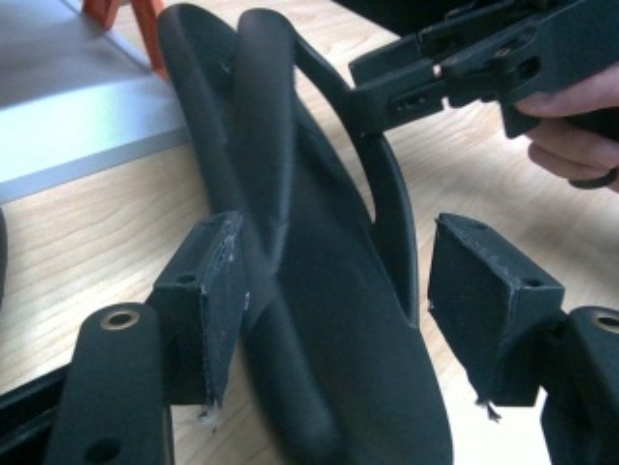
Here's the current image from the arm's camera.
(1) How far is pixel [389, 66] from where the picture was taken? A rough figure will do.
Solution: Somewhere near 24 centimetres.
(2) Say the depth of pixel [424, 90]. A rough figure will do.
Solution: That's 19 centimetres.
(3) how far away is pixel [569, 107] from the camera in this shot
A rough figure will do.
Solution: That's 19 centimetres.
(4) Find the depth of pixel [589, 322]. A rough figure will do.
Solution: About 7 centimetres.
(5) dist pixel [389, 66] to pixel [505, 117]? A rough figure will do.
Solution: About 7 centimetres apart.
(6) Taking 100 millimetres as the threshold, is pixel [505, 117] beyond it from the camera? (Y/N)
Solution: Y
